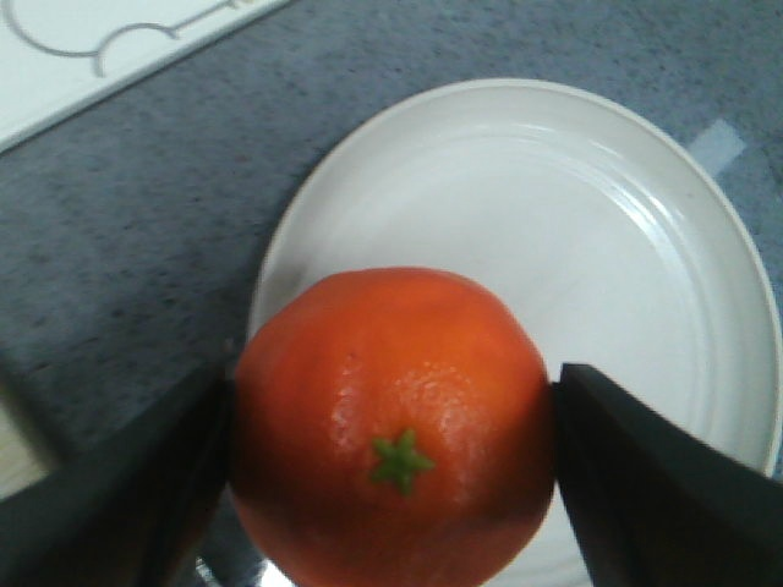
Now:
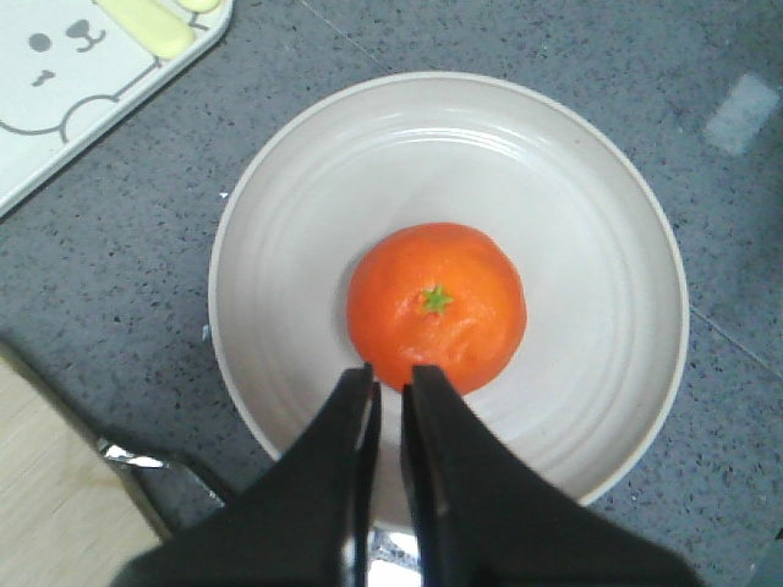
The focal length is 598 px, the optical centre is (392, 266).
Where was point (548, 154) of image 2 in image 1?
[655, 205]
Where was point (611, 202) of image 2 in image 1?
[716, 273]
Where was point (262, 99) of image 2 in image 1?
[342, 71]
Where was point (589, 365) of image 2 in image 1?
hidden
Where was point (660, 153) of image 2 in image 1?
[760, 225]
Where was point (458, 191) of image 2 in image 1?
[547, 225]
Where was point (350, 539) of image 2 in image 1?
on the gripper
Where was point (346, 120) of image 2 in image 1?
[447, 120]
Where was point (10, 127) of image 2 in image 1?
[26, 39]
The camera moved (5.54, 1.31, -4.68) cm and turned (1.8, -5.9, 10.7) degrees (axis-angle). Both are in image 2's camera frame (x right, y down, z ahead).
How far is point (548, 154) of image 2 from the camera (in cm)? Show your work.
In image 1: (655, 205)
Lens distortion: small
With the camera's turn undone = (655, 205) rotated by (-1.8, 5.9, -10.7) degrees = (715, 165)
Disparity in x = 715 − 548 = 167 px
Pixels from centre = 715 − 392 = 323 px
Depth = (focal length × move right − pixels from centre × move ahead) ÷ disparity = (598 × 5.54 − 323 × (-4.68)) ÷ 167 = (3312.92 − (-1511.64)) ÷ 167 = 4824.56 ÷ 167 = 28.9 cm
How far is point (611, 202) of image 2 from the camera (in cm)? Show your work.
In image 1: (716, 273)
Lens distortion: small
With the camera's turn undone = (716, 273) rotated by (-1.8, 5.9, -10.7) degrees = (797, 223)
Disparity in x = 797 − 611 = 186 px
Pixels from centre = 797 − 392 = 405 px
Depth = (focal length × move right − pixels from centre × move ahead) ÷ disparity = (598 × 5.54 − 405 × (-4.68)) ÷ 186 = (3312.92 − (-1895.4)) ÷ 186 = 5208.32 ÷ 186 = 28.0 cm
